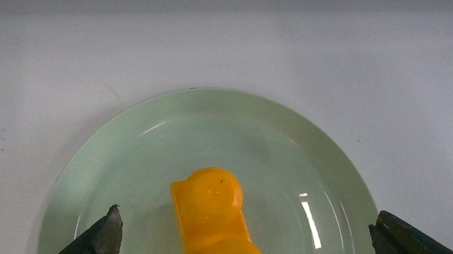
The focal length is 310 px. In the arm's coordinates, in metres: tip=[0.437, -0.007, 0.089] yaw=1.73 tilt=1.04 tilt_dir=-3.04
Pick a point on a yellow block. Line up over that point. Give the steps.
Yellow block: pixel (220, 246)
Where the gripper would land: (235, 244)
Gap right in the image ≈ -0.006 m
Gap up in the image ≈ 0.000 m
Image right, in the arm's axes = (cos(yaw), sin(yaw)) = (cos(1.73), sin(1.73)) = (-0.159, 0.987)
Image up, in the arm's axes = (-sin(yaw), cos(yaw)) = (-0.987, -0.159)
Move = gap right × image right + gap up × image up = -0.006 × (-0.159, 0.987) + 0.000 × (-0.987, -0.159) = (0.001, -0.006) m
Goal = tip + move = (0.437, -0.007) + (0.001, -0.006) = (0.438, -0.013) m
Distance to move = √(0.001² + (-0.006)²) = 0.006 m
Lined up before moving (within 0.02 m)? 0.006 < 0.02, so yes
